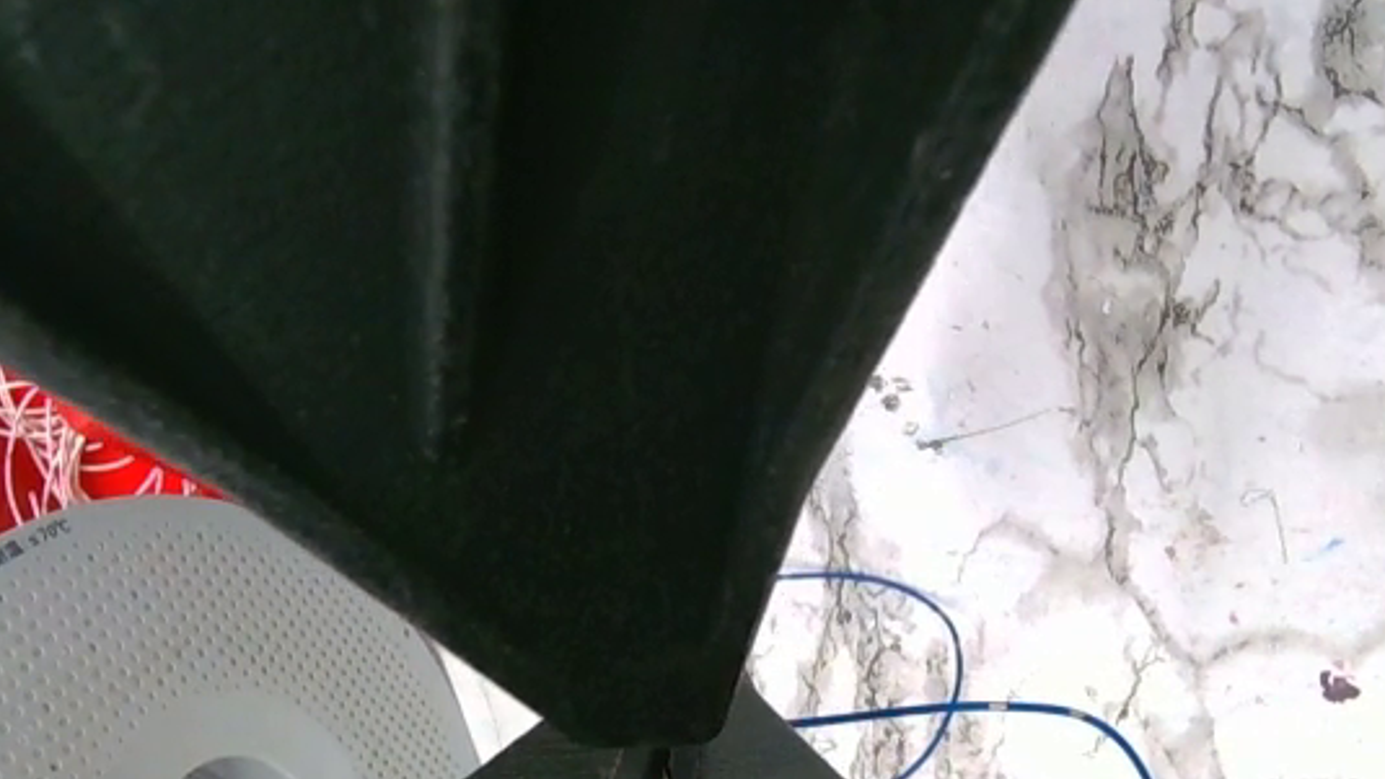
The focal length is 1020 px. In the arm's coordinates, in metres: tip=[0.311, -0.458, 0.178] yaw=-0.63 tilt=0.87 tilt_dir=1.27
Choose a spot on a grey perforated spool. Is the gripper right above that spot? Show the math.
Grey perforated spool: pixel (146, 645)
Where the gripper would land: (892, 533)
Offset right in the image ≈ -0.166 m
Offset up in the image ≈ -0.025 m
Image right, in the arm's axes = (cos(yaw), sin(yaw)) = (cos(-0.63), sin(-0.63)) = (0.808, -0.589)
Image up, in the arm's axes = (-sin(yaw), cos(yaw)) = (0.589, 0.808)
Move = offset right × image right + offset up × image up = -0.166 × (0.808, -0.589) + (-0.025) × (0.589, 0.808) = (-0.149, 0.078) m
New position = tip + move = (0.311, -0.458) + (-0.149, 0.078) = (0.162, -0.380) m
Length of the move = √((-0.149)² + 0.078²) = 0.168 m
Lined up (within 0.02 m)? 0.168 ≥ 0.02, so no
